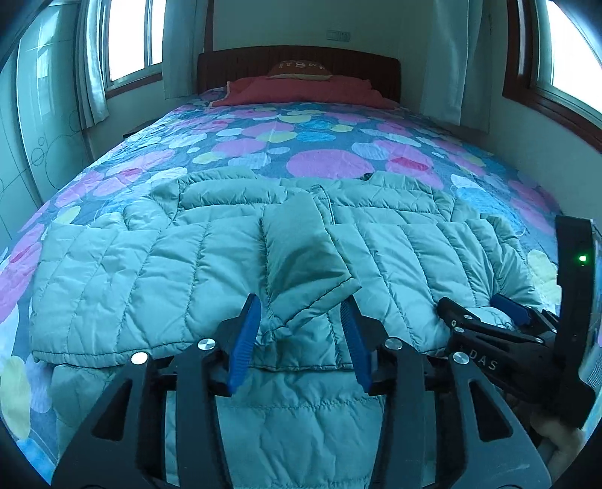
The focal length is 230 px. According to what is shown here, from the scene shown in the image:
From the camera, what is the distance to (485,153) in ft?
1.962

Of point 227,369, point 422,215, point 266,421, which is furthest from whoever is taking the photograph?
point 422,215

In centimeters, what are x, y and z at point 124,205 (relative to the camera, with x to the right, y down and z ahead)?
(-26.7, -5.7, 27.1)

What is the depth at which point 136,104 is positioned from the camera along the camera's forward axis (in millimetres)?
1283

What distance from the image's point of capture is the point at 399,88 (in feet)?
4.336

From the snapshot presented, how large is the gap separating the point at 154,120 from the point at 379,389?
198.1 centimetres

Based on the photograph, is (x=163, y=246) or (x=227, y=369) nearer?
(x=227, y=369)

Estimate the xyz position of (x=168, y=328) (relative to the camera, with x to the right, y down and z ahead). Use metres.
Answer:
(-0.076, 0.049, 0.111)

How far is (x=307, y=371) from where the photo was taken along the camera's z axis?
0.120 metres

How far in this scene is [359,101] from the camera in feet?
3.392

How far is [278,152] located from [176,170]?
0.651ft

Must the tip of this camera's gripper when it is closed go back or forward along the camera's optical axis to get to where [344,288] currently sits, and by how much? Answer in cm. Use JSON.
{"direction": "back", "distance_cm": 2.0}

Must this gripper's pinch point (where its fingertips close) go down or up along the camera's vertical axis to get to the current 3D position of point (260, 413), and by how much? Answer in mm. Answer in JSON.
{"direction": "down", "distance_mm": 55}

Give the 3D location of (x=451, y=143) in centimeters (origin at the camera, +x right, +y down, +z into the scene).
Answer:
(52.8, -35.2, 63.7)

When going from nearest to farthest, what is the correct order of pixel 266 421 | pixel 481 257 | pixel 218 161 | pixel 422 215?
pixel 266 421 < pixel 481 257 < pixel 422 215 < pixel 218 161

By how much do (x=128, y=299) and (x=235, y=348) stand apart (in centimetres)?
10.7

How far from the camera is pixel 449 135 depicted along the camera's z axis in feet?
2.456

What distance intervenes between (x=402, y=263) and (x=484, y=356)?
0.114 metres

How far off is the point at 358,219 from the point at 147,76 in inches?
81.80

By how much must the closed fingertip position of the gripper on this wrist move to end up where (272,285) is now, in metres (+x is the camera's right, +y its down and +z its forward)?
(-0.017, -0.010, 0.004)

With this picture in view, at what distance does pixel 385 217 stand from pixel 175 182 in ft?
0.861

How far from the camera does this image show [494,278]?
0.617 ft

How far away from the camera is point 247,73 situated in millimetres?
1231

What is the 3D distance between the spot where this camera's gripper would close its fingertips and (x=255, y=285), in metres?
0.032

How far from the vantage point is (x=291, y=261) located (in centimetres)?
12.9

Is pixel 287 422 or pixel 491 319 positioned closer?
pixel 287 422
